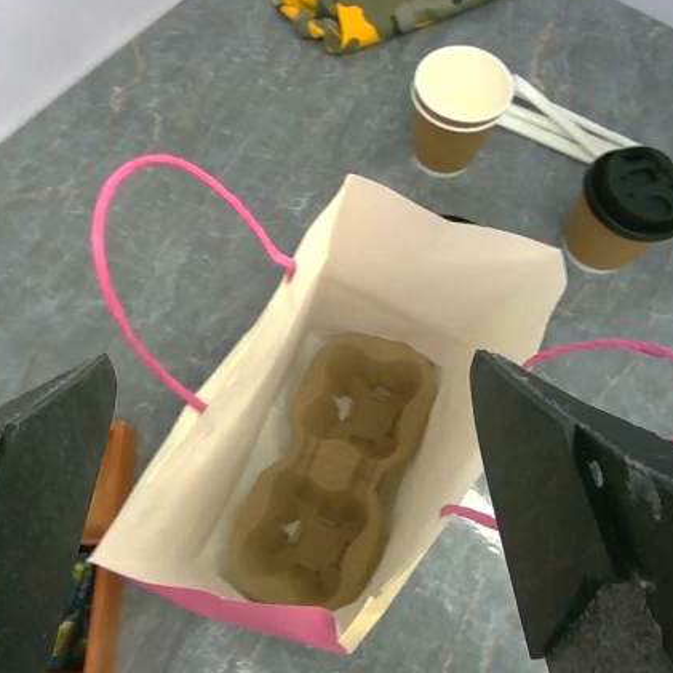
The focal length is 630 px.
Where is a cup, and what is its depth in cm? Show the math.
Pixel: (464, 88)
Opposite edges: (415, 159), (486, 51)
Apparent size = √((486 − 415)² + (159 − 51)²) = 129 px
True size ≈ 11.9 cm
Depth = focal length × true size ÷ apparent size = 630 × 11.9 ÷ 129 = 58.1 cm
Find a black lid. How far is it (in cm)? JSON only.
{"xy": [633, 186], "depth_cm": 51.1}
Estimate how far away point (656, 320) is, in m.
0.574
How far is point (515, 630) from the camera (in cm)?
46.8
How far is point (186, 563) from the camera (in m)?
0.428
